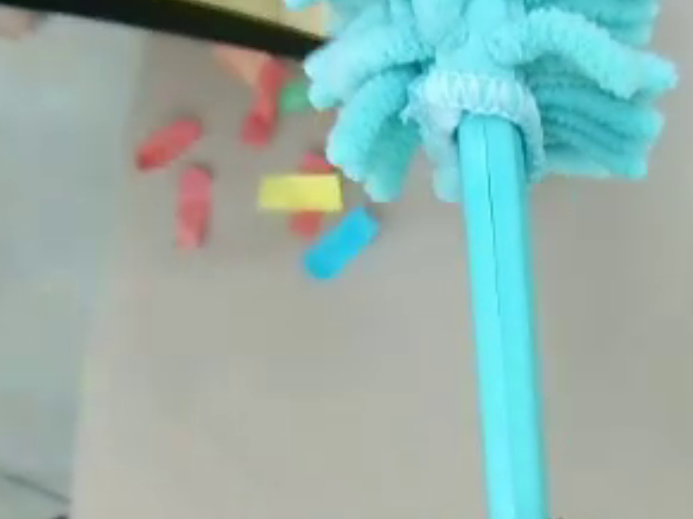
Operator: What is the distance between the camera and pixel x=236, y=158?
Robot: It's roughly 51.8 cm from the lens.
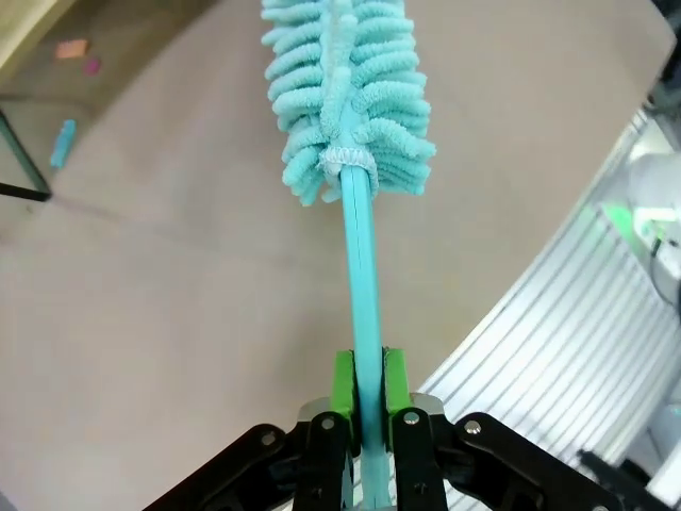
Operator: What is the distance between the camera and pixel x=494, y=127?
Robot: It's roughly 34.5 cm from the lens.
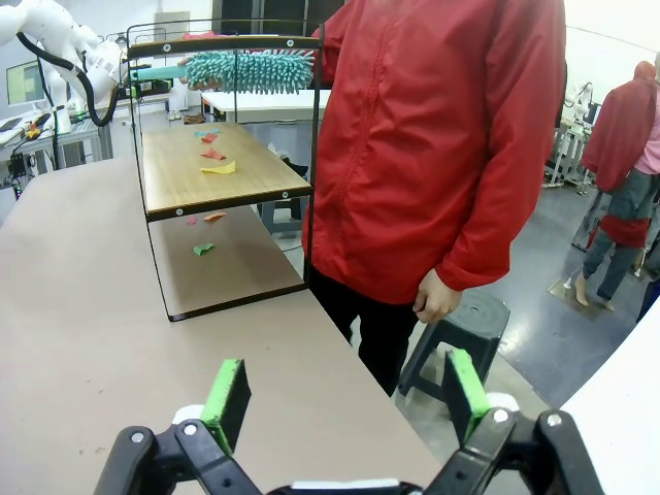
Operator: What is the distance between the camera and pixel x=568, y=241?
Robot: It's roughly 238.8 cm from the lens.
